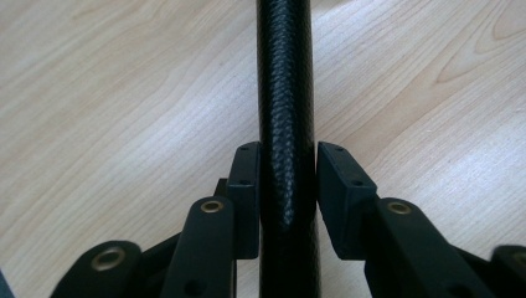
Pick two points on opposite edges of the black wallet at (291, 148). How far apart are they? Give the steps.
Real size: about 2.0 cm
Edges: (260, 149), (312, 148)
Size in pixels = sqrt((312 - 260)^2 + (149 - 148)^2) = 52 px
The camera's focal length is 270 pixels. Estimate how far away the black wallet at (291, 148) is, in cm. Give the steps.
Depth = focal length * real size / size in pixels = 270 * 2.0 / 52 = 10.4 cm
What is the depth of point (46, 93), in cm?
21.3
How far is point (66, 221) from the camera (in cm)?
19.5
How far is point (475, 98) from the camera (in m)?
0.170
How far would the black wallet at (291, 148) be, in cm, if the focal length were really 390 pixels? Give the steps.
Depth = focal length * real size / size in pixels = 390 * 2.0 / 52 = 15.0 cm
